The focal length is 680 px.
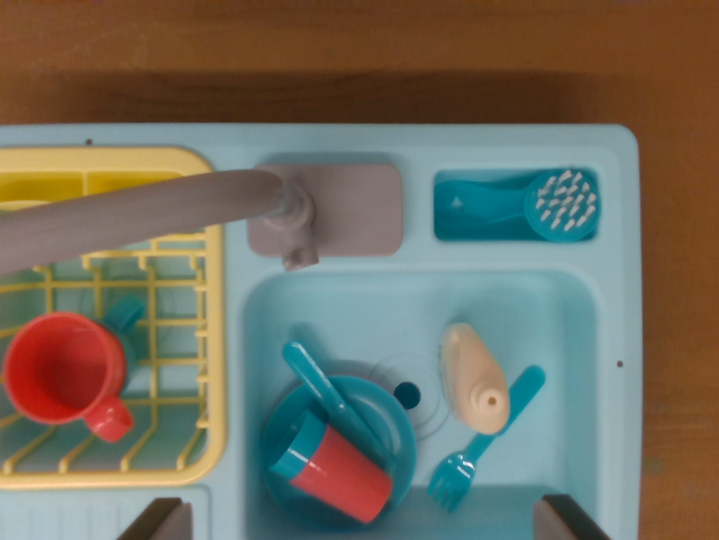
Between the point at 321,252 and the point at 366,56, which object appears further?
the point at 366,56

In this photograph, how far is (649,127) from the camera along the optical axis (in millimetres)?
481

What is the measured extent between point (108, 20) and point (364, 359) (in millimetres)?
287

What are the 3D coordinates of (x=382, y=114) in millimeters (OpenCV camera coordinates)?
(13, -113, 474)

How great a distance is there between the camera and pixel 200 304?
1.357 feet

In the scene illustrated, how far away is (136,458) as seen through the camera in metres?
0.39

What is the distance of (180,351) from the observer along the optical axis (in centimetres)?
43.7

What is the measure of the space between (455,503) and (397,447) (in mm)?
51

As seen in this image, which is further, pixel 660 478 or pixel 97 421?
pixel 660 478

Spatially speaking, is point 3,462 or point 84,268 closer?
point 3,462

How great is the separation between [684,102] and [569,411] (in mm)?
231

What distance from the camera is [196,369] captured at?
43.7 cm

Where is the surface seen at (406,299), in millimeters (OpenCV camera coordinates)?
(27, 14, 444)

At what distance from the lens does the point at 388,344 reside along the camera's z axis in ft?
1.46

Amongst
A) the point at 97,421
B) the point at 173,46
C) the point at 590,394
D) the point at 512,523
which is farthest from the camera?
the point at 173,46

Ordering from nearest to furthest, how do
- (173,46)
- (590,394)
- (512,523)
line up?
(590,394) → (512,523) → (173,46)

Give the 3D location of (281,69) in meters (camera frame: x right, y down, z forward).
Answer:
(-0.057, -0.143, 0.472)

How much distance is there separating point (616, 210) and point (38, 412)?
33.1 cm

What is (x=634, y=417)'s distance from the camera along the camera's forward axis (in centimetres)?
38.9

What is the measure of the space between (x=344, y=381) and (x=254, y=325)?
0.07m

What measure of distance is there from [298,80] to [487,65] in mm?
130

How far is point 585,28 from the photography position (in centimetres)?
47.7

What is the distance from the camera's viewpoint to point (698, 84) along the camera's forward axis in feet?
1.58
